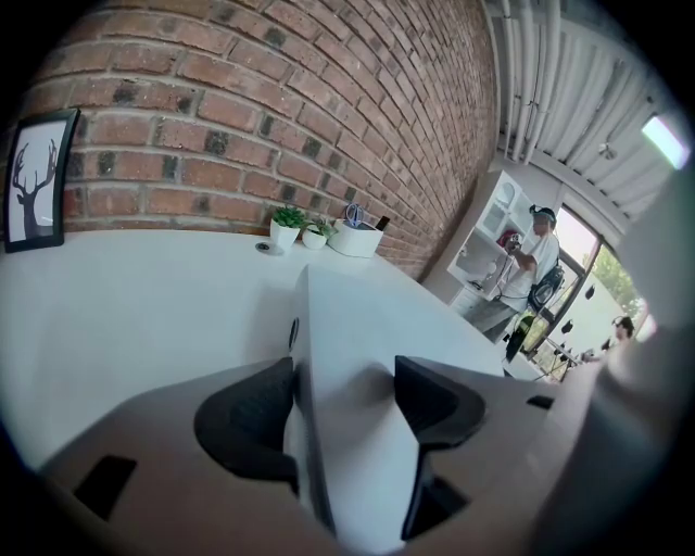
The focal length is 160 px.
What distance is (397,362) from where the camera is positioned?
3.53 inches

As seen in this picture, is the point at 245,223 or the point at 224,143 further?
the point at 245,223

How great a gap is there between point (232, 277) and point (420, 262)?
65.03 inches

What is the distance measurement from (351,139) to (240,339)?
0.498m

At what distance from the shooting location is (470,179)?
1.267 m

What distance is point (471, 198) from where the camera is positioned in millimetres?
1661

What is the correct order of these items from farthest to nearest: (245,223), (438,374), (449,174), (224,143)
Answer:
(449,174) > (245,223) > (224,143) > (438,374)

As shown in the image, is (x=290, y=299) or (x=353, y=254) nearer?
(x=290, y=299)

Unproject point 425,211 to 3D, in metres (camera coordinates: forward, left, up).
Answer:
(0.946, -0.495, 0.426)

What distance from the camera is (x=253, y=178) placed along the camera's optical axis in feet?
0.919

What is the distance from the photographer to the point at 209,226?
0.270 meters

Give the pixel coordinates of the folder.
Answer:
(358, 327)

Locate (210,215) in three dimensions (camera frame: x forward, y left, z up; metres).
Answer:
(0.262, 0.275, 0.126)

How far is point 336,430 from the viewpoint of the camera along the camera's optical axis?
5.8cm

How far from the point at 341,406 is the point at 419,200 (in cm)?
97.2

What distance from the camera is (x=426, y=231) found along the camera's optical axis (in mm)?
1178

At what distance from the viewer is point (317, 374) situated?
8.5cm

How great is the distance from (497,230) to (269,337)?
207.6 cm
